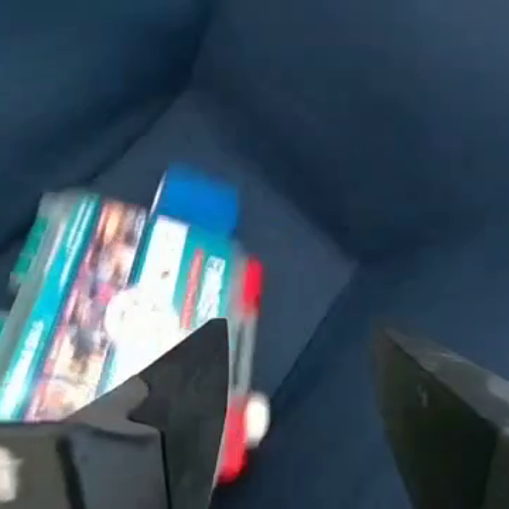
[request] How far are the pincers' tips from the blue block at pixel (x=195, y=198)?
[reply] It measures 20.8 cm.
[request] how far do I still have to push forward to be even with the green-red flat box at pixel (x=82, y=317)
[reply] About 10.2 cm along the axis.
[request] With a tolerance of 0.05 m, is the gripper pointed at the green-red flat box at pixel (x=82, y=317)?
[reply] No
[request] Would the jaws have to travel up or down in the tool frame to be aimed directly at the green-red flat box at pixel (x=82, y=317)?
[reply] Go down.
